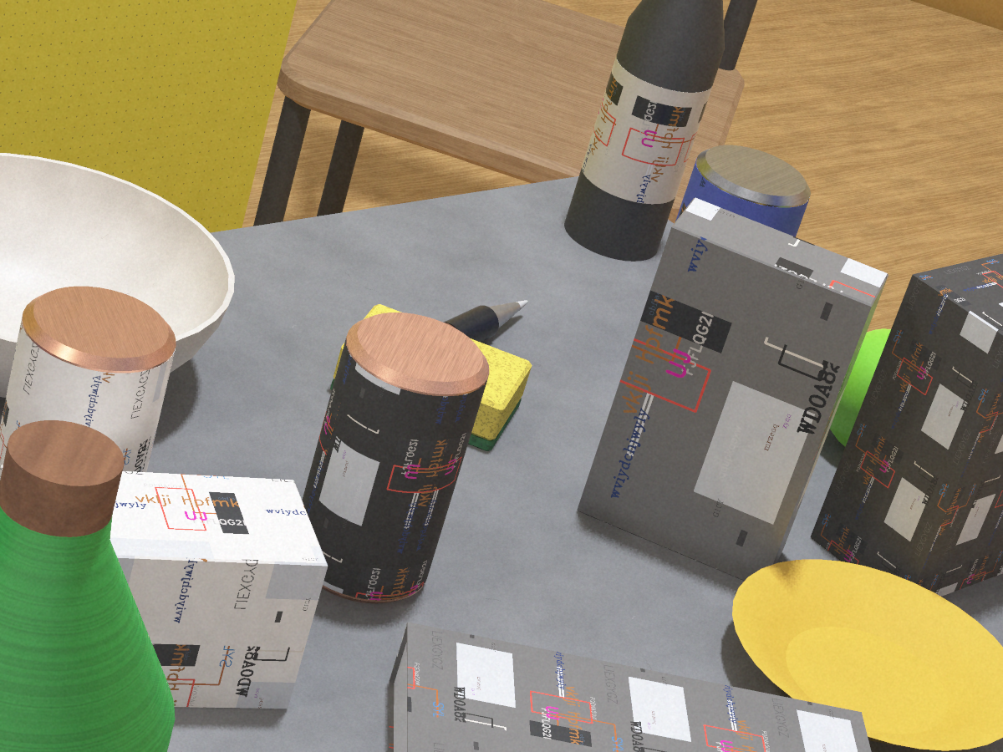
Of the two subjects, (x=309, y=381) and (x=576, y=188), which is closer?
(x=309, y=381)

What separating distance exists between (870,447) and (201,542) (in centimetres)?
39.7

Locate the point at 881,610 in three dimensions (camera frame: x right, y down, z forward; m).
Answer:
(0.188, 0.116, 1.285)

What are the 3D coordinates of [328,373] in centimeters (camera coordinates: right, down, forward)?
(-9.1, -0.1, 136.4)

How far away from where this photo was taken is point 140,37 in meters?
1.810

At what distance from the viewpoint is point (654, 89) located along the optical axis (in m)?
1.518

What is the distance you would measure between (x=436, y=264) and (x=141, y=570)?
49.1 cm

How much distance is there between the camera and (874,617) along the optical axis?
128.3 cm

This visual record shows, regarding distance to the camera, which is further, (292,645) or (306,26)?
(306,26)

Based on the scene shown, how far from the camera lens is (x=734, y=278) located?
4.041 ft

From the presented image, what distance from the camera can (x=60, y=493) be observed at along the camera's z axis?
2.148 feet

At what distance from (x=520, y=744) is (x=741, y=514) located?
247 millimetres

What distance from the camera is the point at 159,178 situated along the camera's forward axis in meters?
1.897

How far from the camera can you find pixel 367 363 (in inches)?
44.85

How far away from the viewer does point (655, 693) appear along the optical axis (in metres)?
1.134

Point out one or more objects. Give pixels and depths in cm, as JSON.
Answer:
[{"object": "can", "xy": [392, 453], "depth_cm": 114.9}, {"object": "plate", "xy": [874, 652], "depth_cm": 126.4}]

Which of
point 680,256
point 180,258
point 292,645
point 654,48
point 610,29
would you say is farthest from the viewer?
point 610,29
